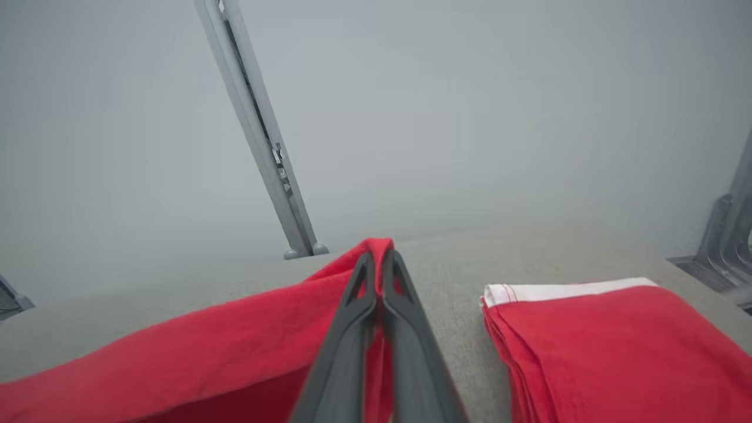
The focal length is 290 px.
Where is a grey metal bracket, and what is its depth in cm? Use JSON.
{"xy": [220, 16], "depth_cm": 52.5}
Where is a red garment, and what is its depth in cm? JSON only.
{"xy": [617, 357], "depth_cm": 16.3}
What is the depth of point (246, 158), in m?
0.642
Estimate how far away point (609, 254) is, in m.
0.316
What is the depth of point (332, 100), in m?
0.580
